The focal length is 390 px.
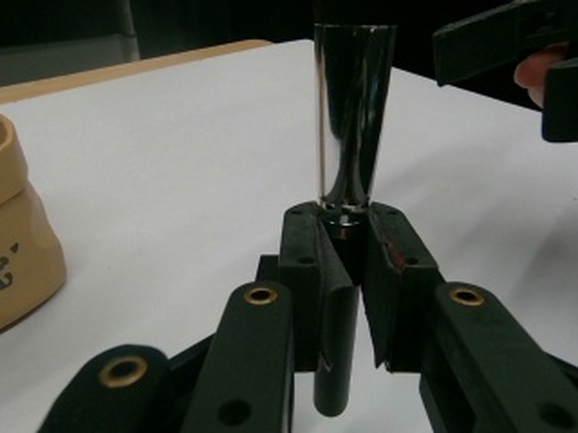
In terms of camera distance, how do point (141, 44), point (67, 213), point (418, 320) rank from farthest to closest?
point (141, 44)
point (67, 213)
point (418, 320)

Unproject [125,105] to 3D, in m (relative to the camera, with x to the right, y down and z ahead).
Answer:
(-0.148, -0.101, 0.360)

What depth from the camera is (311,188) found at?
27.5 cm

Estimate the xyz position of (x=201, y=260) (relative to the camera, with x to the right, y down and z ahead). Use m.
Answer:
(-0.047, 0.024, 0.213)

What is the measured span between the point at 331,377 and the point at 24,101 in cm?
37.5

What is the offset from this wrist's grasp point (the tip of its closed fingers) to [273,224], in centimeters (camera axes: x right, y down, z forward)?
(-2.3, -0.3, 12.8)

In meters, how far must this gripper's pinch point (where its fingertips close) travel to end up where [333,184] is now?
0.035

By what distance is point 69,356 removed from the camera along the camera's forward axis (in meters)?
0.164

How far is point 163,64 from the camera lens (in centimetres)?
52.0

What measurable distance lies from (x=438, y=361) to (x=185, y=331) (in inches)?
5.50

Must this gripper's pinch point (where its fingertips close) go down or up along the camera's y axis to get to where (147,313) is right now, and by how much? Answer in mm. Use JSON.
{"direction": "down", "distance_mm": 37}

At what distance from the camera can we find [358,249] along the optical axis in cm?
8.8

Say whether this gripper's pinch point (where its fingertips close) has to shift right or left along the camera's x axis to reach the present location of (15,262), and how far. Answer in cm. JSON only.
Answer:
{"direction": "left", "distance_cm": 12.3}

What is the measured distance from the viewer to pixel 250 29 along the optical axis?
1.390 meters

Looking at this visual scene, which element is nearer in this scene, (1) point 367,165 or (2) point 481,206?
(1) point 367,165

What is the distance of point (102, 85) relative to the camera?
0.393 m

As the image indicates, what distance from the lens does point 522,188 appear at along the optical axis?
29.7 centimetres

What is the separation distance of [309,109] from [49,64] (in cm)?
153.4

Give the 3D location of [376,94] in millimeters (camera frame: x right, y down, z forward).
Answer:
(16, -22, 71)

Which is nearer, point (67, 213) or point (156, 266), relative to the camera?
point (156, 266)

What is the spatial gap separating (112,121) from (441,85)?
0.269m

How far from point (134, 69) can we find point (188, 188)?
1.017 ft

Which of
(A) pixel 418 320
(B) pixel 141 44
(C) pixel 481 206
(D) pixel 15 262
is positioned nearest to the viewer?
(A) pixel 418 320

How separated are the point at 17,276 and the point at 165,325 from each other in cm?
6.3

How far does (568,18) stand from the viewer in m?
0.160

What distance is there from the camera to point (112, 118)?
0.339 m

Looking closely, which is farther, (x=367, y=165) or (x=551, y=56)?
(x=551, y=56)
